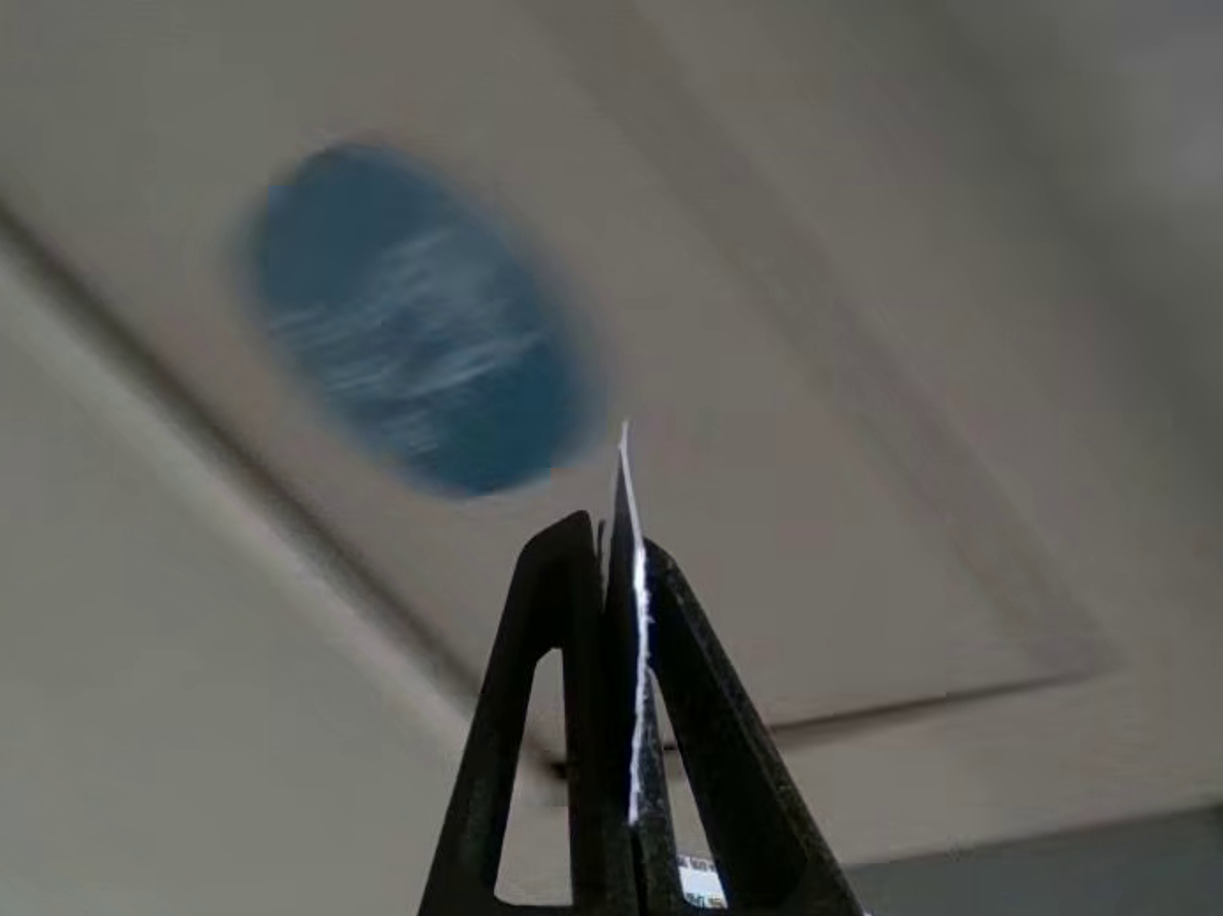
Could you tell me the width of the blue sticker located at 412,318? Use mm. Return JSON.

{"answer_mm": 98}

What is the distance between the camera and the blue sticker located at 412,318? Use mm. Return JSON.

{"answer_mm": 288}

